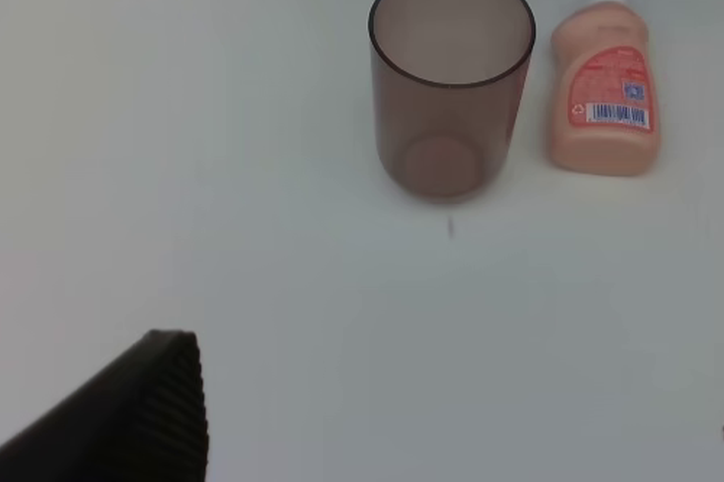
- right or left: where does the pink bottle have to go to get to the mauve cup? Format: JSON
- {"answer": "left"}
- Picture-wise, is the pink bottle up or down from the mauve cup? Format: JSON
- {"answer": "down"}
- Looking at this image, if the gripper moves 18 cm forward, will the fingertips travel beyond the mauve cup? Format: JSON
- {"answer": false}
